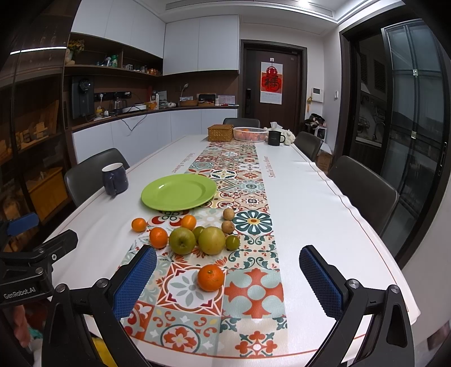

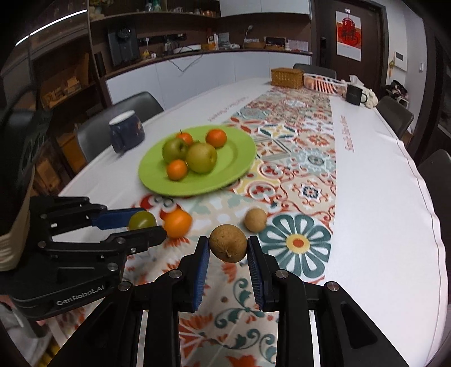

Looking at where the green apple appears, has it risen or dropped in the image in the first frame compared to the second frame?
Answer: Dropped
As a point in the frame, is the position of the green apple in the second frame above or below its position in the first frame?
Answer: Above
